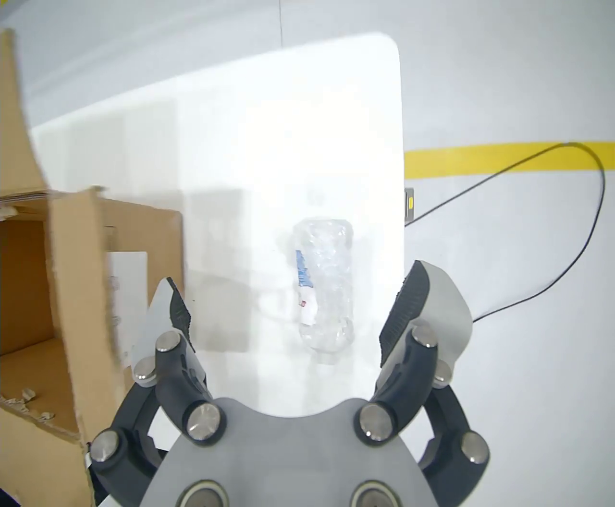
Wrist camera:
As far as I can tell, the table at (250, 144) is 11.6 inches from the camera.
Of the point at (475, 275) and the point at (284, 140), the one farther from the camera is the point at (475, 275).
From the camera's viewpoint, the farther of the point at (104, 291) and the point at (249, 159) is the point at (249, 159).
The point at (521, 99) sits 29.0 inches from the camera.
From the viewpoint of this photo, the point at (302, 404) is 12.4 inches away.
distance from the point at (475, 275) to the table at (250, 144) is roughly 34.3 inches
The depth at the point at (248, 11) is 36.0 inches.
